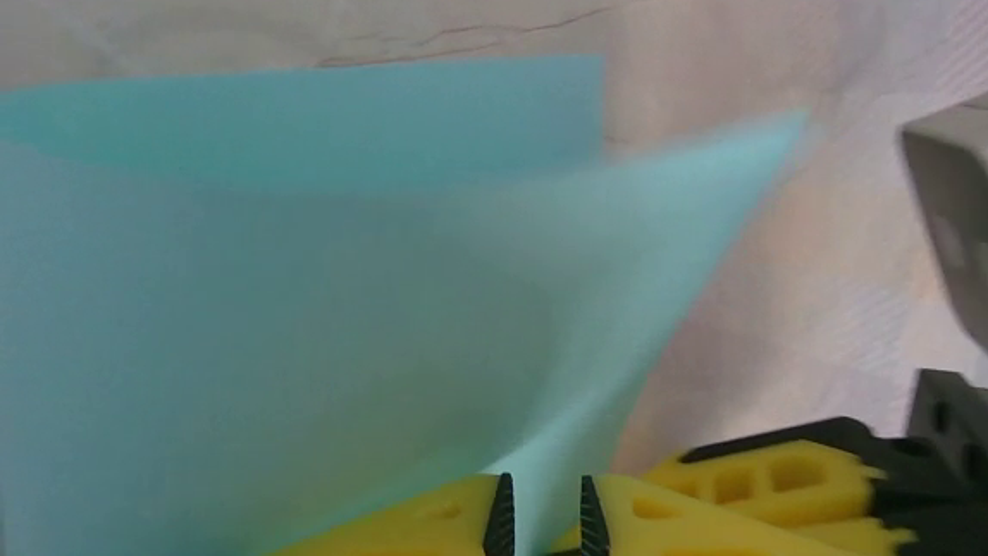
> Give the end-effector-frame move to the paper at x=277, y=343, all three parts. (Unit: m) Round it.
0.03 left, then 0.03 up, then 0.00 back
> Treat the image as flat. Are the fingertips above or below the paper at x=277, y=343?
below
